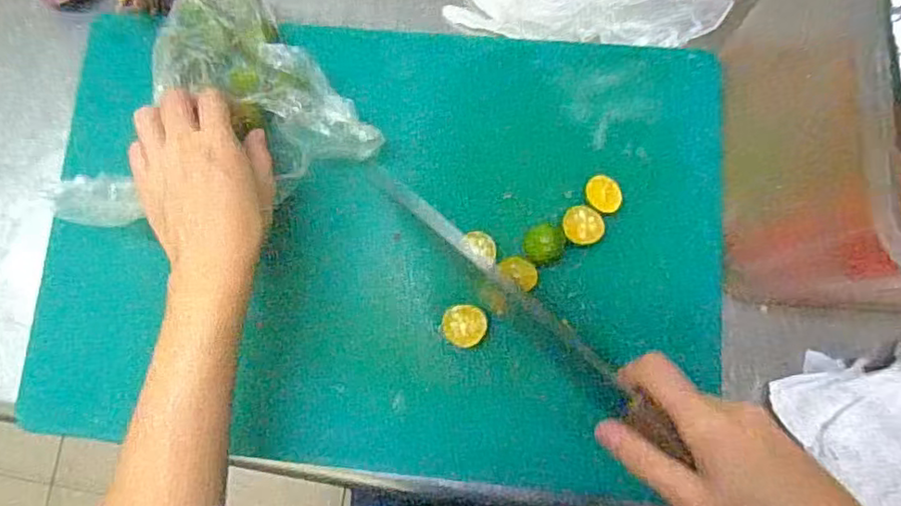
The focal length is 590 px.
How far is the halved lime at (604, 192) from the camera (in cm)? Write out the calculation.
Edges: (603, 174), (603, 215)
Physical span ~ 2.6 cm
Apparent span = 215 - 174 = 41 px
Depth = focal length * physical span / apparent span = 590 * 2.6 / 41 = 37.4 cm
